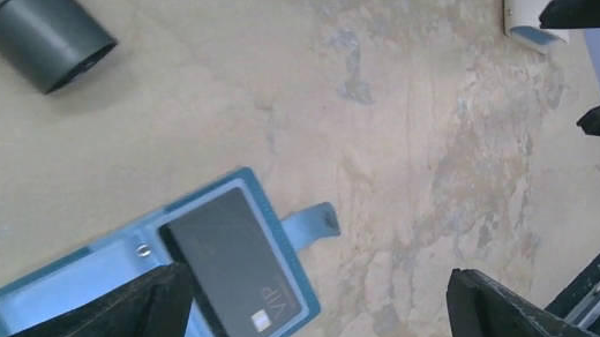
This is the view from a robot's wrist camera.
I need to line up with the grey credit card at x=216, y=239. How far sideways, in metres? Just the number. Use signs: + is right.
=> -0.064
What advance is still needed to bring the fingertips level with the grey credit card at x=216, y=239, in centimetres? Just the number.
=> 8.7
